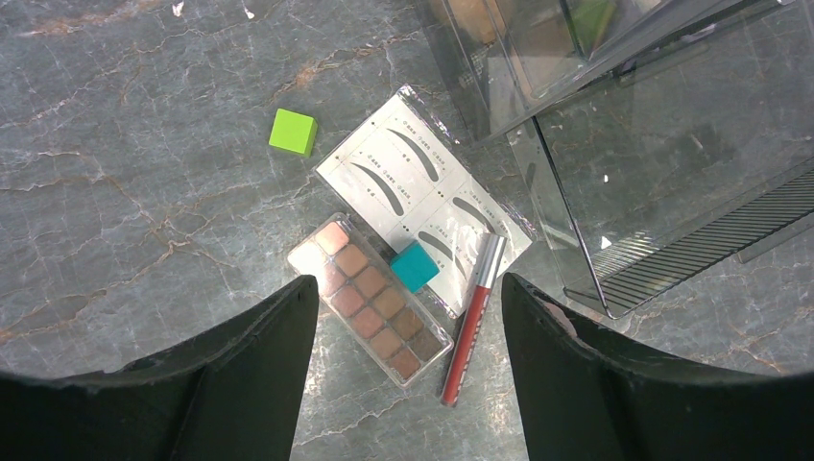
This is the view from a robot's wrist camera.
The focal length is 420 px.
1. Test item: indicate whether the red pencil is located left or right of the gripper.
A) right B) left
A
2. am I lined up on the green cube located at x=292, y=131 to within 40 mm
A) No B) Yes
A
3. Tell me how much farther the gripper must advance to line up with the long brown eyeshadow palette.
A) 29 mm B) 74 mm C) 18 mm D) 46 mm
B
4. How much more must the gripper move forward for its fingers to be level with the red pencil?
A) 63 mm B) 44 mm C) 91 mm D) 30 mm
A
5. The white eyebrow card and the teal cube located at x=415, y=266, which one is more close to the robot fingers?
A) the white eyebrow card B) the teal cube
B
